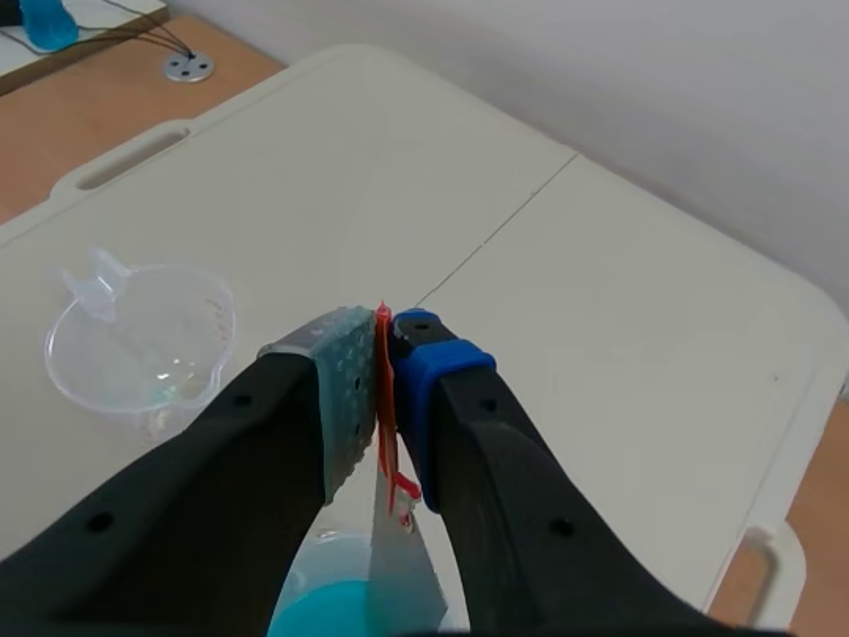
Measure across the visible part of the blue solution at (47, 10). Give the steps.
Real size: about 5.7 cm
Edge pixels: (24, 23), (61, 4)
Size in pixels = sqrt((61 - 24)^2 + (23 - 4)^2) = 42 px
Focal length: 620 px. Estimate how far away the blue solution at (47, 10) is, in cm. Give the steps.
Distance = focal length * real size / size in pixels = 620 * 5.7 / 42 = 84.1 cm
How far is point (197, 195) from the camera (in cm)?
48.2
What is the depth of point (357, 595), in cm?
30.6
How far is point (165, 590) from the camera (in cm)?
6.5
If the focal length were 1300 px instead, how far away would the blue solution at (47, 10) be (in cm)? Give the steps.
Distance = focal length * real size / size in pixels = 1300 * 5.7 / 42 = 176.4 cm
